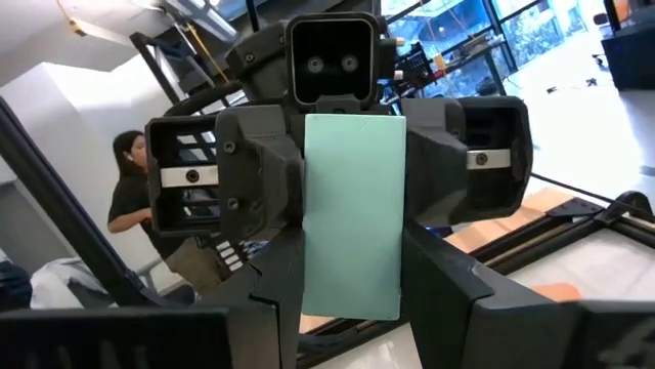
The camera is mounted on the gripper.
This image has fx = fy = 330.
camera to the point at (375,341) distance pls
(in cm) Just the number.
56.0

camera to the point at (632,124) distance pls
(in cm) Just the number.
225.8

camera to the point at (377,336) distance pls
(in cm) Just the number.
56.7

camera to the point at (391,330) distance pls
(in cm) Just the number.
56.1

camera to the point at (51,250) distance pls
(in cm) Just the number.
359.5

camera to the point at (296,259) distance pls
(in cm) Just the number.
8.2

